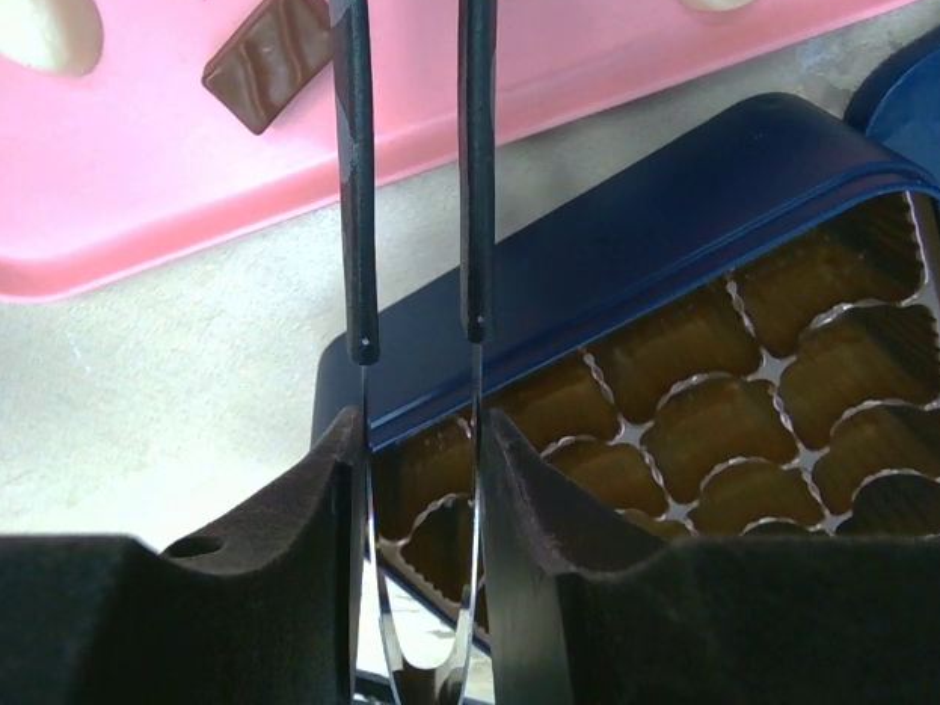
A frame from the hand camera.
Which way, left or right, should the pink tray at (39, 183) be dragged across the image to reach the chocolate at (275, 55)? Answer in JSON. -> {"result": "right"}
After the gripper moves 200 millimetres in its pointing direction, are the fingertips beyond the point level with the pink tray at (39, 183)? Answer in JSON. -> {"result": true}
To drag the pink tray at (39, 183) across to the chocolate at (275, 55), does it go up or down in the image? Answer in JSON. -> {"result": "up"}
